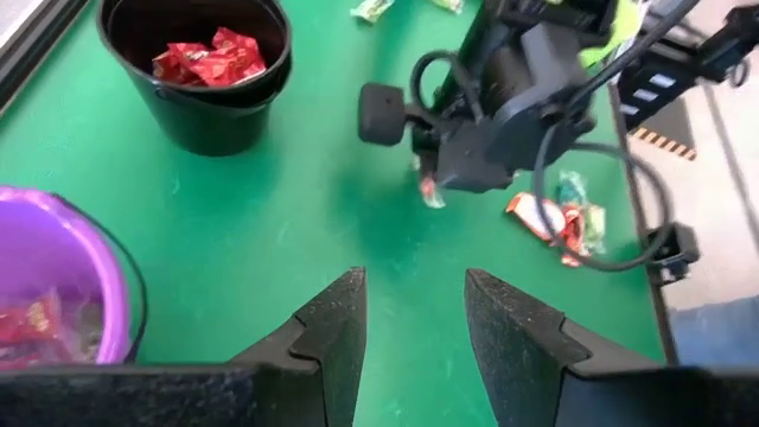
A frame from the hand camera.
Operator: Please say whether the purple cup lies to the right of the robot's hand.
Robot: Nope
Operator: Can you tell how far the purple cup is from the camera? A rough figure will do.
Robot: ~24 centimeters
